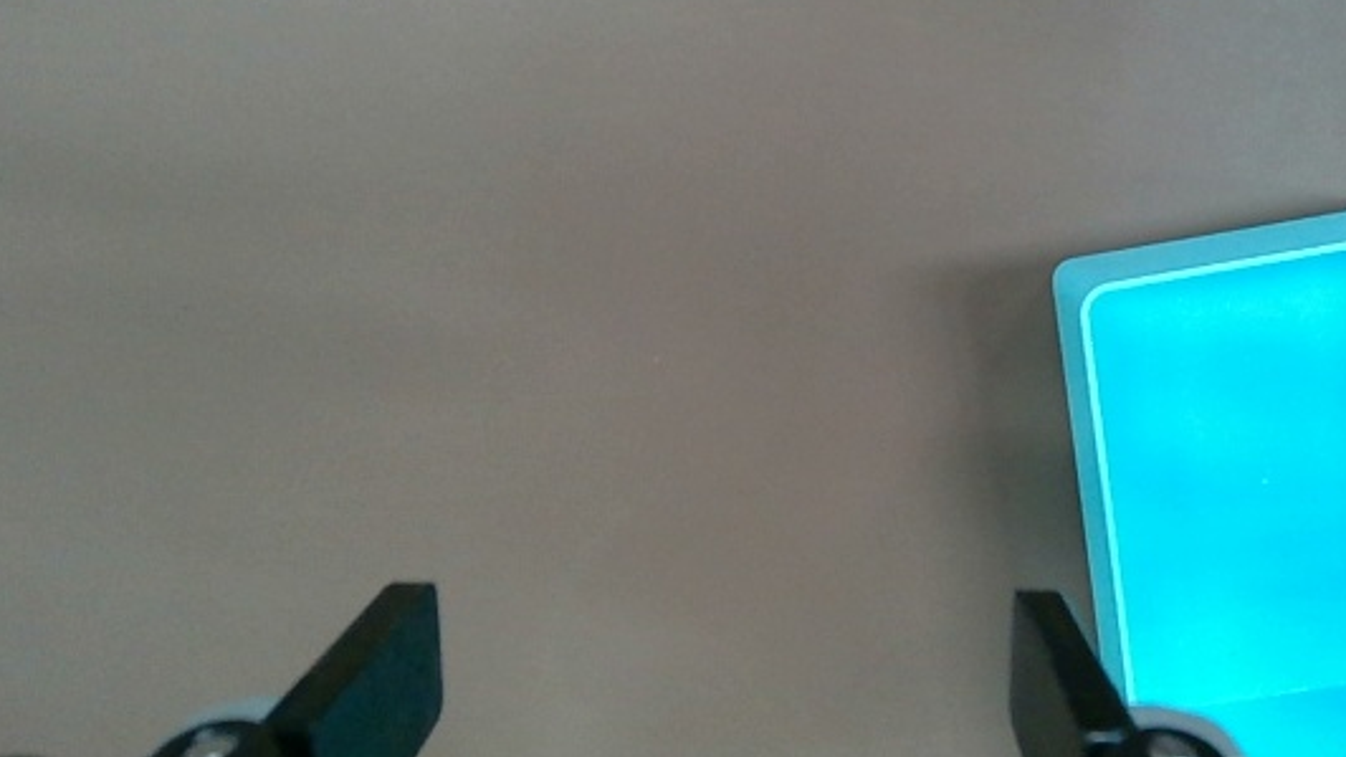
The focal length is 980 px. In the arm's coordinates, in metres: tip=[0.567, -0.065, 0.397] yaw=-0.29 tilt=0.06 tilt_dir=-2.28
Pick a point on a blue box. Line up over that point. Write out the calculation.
Blue box: at (1089, 454)
Going straight down, the gripper lands at: (791, 242)
Gap right in the picture ~ 0.155 m
Gap up in the picture ~ -0.103 m
Picture right, in the arm's axes = (cos(yaw), sin(yaw)) = (cos(-0.29), sin(-0.29)) = (0.958, -0.286)
Picture up, in the arm's axes = (-sin(yaw), cos(yaw)) = (0.286, 0.958)
Move = gap right * picture right + gap up * picture up = 0.155 * (0.958, -0.286) + (-0.103) * (0.286, 0.958) = (0.119, -0.143) m
Target = tip + move = (0.567, -0.065) + (0.119, -0.143) = (0.686, -0.208) m
Distance to move = sqrt(0.119**2 + (-0.143)**2) = 0.186 m
Lined up before moving (within 0.02 m)? 0.186 >= 0.02, so no
